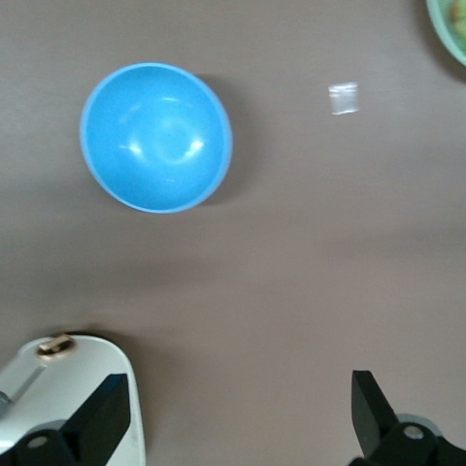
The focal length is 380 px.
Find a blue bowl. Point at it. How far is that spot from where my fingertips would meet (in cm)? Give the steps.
Where the fingertips would meet: at (242, 379), depth ≈ 16.4 cm
Blue bowl: at (156, 137), depth ≈ 38.4 cm
Ahead = object depth − fingertip depth = 38.4 − 16.4 = 22.0 cm
Right of the fingertips ≈ -10.2 cm
Down from the fingertips ≈ -16.4 cm
Distance = √(ahead² + right² + down²) = √(22.0² + (-10.2)² + (-16.4)²) = 29.3 cm
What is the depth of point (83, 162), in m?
0.40
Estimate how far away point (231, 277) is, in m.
0.44
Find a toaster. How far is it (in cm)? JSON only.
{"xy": [50, 398], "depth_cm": 34.0}
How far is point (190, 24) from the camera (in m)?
0.37
